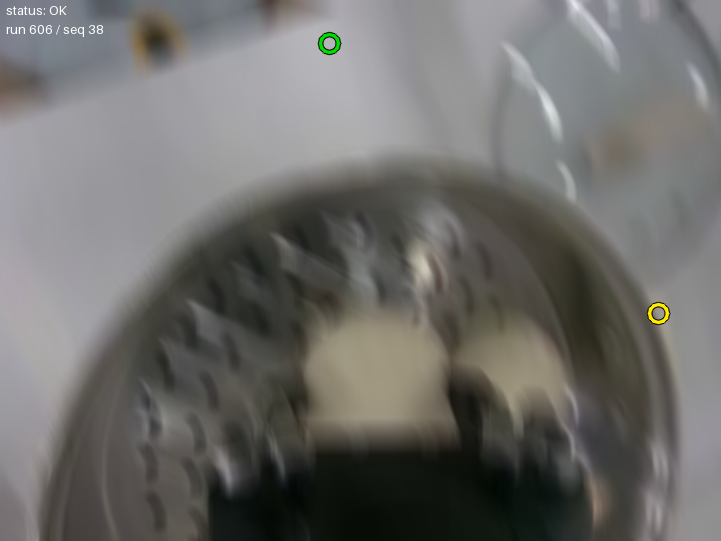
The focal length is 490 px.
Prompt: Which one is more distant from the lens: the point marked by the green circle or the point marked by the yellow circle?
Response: the point marked by the yellow circle

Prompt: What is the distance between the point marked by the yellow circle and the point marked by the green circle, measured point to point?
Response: 17.2 inches

